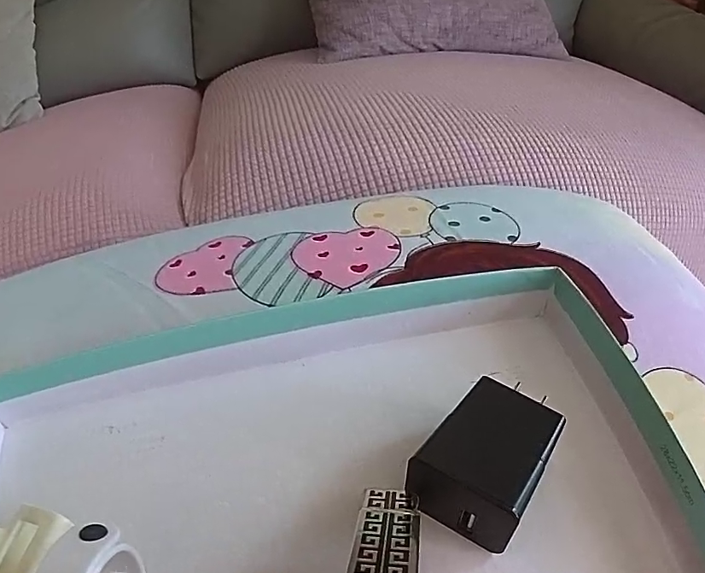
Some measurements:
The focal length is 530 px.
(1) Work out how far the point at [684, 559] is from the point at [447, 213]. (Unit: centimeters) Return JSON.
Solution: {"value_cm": 25.2}
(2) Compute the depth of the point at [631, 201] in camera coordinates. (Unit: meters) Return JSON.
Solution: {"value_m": 0.465}
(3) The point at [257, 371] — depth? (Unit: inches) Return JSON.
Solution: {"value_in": 9.2}
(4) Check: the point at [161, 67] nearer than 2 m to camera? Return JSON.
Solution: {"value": true}
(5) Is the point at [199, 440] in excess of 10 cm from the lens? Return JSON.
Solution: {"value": true}
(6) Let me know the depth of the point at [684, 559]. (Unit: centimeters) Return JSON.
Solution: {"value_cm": 14.9}
